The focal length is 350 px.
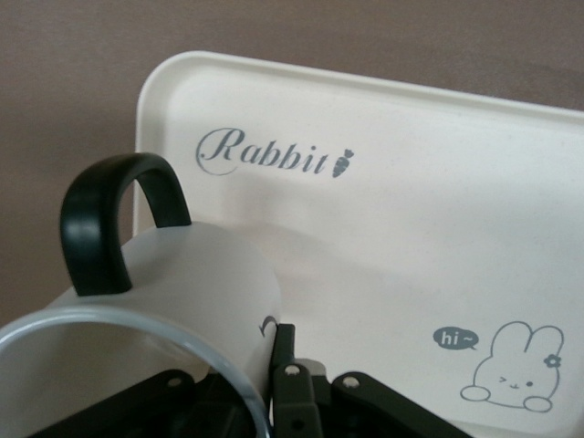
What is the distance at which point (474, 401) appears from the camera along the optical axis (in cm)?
22.9

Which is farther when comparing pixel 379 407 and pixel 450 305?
pixel 450 305

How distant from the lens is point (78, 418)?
3.69 inches

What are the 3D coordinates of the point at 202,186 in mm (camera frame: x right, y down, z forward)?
(-53, -21, 201)

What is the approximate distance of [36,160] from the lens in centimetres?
21.0

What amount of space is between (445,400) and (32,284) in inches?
11.17

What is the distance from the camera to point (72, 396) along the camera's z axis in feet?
0.465

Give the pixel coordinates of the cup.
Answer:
(137,328)

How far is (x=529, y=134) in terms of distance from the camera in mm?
183

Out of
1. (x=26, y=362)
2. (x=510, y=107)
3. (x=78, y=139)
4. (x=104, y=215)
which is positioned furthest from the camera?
(x=78, y=139)

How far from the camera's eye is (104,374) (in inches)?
6.11

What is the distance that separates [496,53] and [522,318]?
151mm

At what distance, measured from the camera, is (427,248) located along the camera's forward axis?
20.3 cm

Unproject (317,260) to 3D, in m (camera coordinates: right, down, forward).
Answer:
(0.013, 0.022, 0.209)

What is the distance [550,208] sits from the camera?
0.192 metres

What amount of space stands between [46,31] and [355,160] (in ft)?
0.595

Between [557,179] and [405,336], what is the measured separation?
0.401 feet

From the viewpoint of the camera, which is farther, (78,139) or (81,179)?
(78,139)
